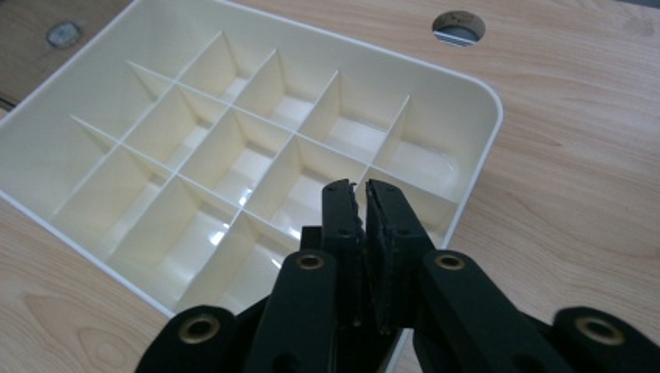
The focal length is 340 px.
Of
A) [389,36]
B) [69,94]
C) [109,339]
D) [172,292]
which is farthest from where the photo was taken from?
[389,36]

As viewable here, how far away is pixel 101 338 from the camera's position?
233 millimetres

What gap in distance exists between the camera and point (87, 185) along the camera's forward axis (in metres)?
0.235

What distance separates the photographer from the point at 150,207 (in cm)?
21.9

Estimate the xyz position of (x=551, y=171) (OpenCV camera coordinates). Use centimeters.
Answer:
(16.6, -1.2, 24.9)

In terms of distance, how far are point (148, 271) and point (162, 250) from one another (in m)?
0.017

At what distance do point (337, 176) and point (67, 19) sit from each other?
1.283 ft

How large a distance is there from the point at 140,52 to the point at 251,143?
0.410 feet

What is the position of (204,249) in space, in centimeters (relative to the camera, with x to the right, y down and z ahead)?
(-9.2, 4.6, 25.1)

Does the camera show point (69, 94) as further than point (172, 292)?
Yes

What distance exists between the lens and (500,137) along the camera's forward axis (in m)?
0.267

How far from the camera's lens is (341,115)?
287mm

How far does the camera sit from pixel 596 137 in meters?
0.257

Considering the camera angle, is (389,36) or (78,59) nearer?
(78,59)

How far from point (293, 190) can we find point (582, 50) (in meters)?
0.281

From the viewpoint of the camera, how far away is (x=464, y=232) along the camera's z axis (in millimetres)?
237

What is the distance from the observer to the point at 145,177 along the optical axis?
0.276 meters

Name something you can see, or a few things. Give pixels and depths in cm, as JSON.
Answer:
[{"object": "tray", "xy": [478, 106], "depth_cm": 20.7}]
